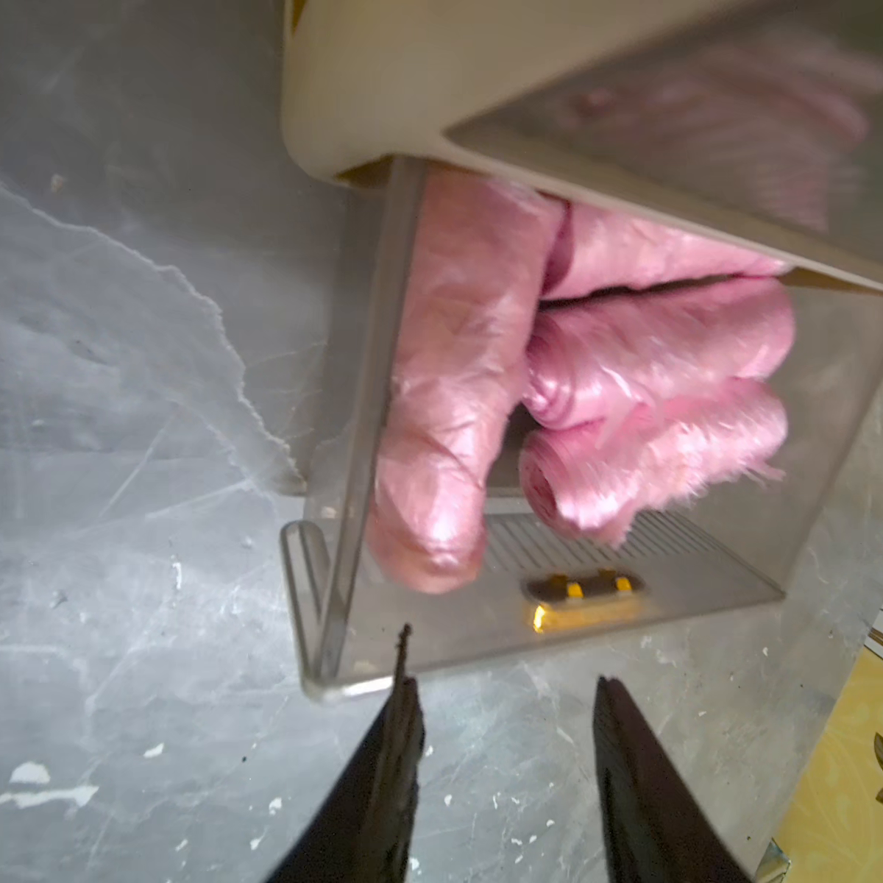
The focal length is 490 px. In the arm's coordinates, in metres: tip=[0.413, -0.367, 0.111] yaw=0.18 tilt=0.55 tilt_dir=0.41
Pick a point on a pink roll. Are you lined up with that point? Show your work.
Pink roll: pixel (598, 473)
Going straight down, the gripper lands at: (416, 577)
Offset right in the image ≈ 0.060 m
Offset up in the image ≈ 0.016 m
Image right, in the arm's axes = (cos(yaw), sin(yaw)) = (cos(0.18), sin(0.18)) = (0.984, 0.179)
Image up, in the arm's axes = (-sin(yaw), cos(yaw)) = (-0.179, 0.984)
Move = offset right × image right + offset up × image up = 0.060 × (0.984, 0.179) + 0.016 × (-0.179, 0.984) = (0.056, 0.026) m
New position = tip + move = (0.413, -0.367) + (0.056, 0.026) = (0.469, -0.341) m
Distance to move = √(0.056² + 0.026²) = 0.062 m
Lined up (within 0.02 m)? 0.062 ≥ 0.02, so no
